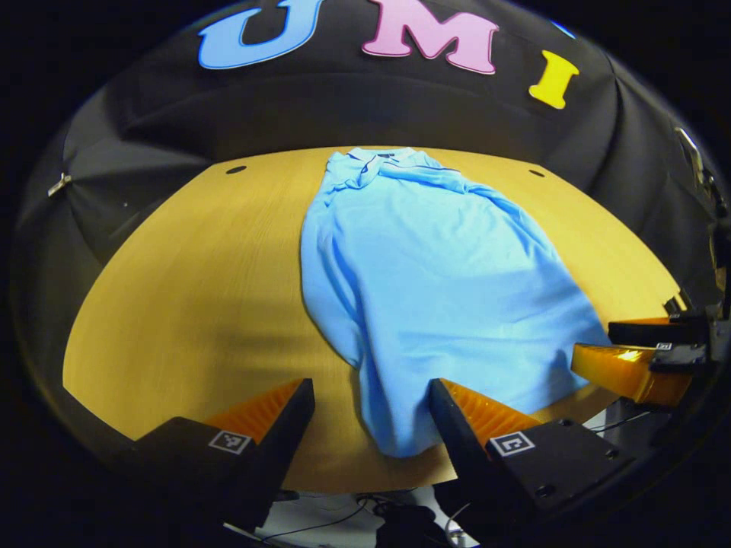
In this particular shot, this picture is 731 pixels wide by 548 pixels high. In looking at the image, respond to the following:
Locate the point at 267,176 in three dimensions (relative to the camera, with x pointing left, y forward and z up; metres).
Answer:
(0.197, 0.425, 0.221)

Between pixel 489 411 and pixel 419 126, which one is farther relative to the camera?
pixel 419 126

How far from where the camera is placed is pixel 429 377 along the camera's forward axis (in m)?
0.148

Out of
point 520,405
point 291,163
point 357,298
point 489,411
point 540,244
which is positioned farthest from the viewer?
point 291,163

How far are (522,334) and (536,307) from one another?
0.041m

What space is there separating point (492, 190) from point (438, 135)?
0.349 metres

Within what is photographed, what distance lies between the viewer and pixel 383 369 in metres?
0.146

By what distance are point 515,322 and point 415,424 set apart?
5.19 inches

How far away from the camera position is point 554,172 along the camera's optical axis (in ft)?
2.058

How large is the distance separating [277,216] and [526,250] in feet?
1.075

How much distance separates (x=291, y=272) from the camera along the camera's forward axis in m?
0.231

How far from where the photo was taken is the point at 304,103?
45.0 centimetres

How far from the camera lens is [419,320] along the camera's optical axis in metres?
0.186

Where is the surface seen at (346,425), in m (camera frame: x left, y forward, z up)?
(0.013, 0.128, -0.109)

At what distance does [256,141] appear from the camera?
0.526 m

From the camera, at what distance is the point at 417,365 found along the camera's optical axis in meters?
0.155

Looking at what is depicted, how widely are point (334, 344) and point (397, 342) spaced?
4.7 centimetres

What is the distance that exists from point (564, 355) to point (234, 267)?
1.106 feet

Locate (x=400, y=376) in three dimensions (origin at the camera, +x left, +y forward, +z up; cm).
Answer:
(-2.3, 14.4, -7.6)

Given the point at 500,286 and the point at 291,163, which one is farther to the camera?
the point at 291,163

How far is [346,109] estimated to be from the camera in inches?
18.99

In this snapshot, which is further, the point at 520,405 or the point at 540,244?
the point at 540,244

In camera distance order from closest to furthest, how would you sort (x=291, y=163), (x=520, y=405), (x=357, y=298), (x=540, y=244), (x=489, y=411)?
(x=489, y=411)
(x=520, y=405)
(x=357, y=298)
(x=540, y=244)
(x=291, y=163)
